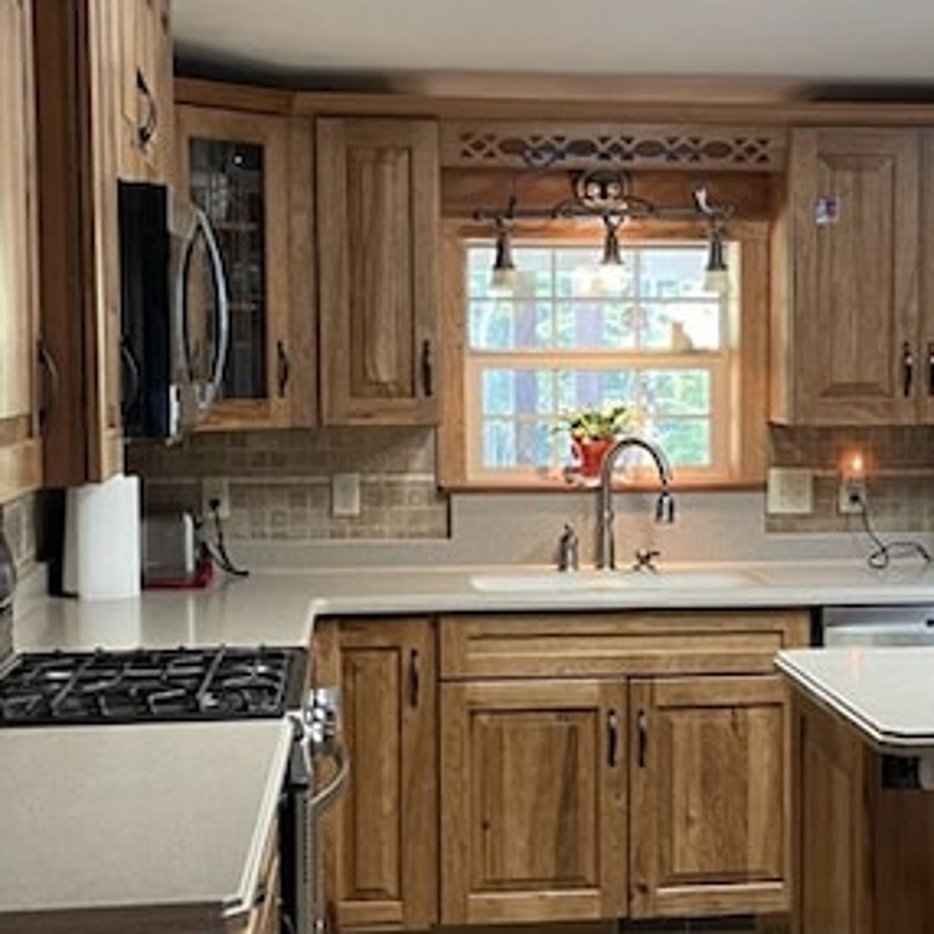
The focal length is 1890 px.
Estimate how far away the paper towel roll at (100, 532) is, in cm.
433.2
